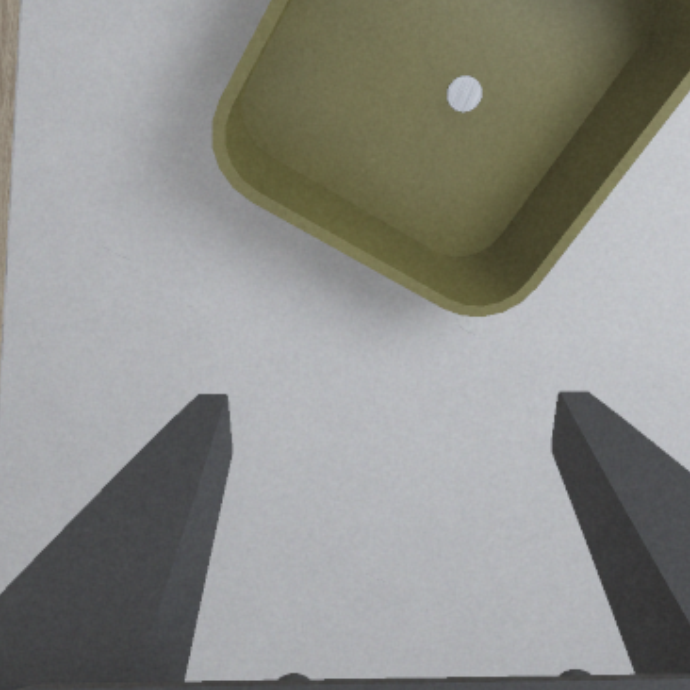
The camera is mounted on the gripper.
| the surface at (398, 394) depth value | 52.4 cm. |
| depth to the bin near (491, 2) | 39.6 cm. |
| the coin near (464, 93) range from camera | 41.8 cm. |
